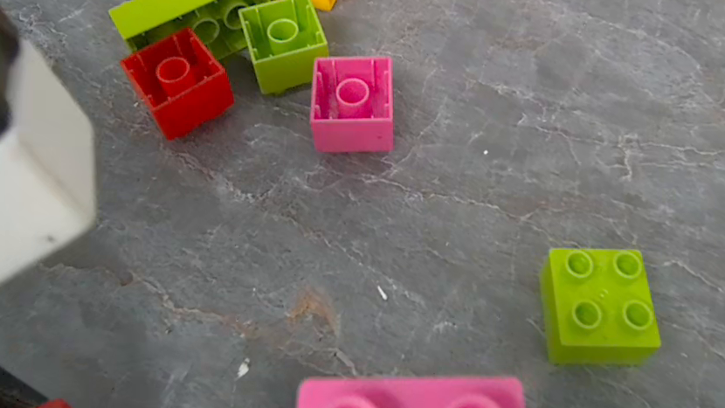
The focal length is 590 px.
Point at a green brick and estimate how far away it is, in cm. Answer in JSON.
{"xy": [596, 293], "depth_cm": 19.4}
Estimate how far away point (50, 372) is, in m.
0.20
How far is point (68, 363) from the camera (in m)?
0.20
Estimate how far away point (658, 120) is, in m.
0.26
